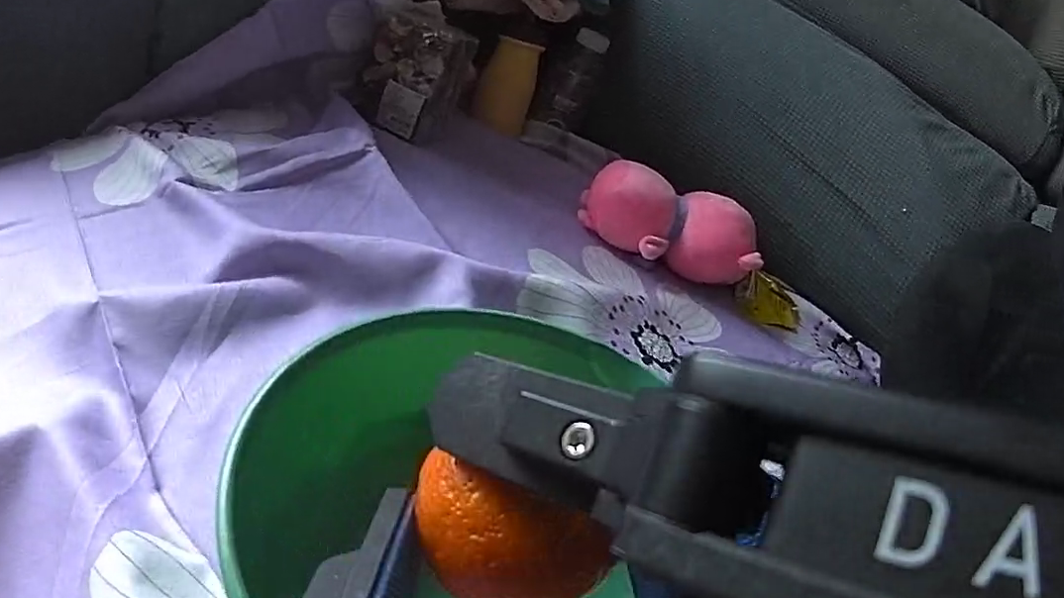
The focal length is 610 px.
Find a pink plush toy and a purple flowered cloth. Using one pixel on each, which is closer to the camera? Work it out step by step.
Pink plush toy: at (631, 208), depth ~ 53.0 cm
Purple flowered cloth: at (159, 266), depth ~ 31.1 cm
Comparison: 31.1 < 53.0
Answer: purple flowered cloth
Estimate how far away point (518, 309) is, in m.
0.39
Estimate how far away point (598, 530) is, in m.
0.10
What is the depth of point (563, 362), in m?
0.28
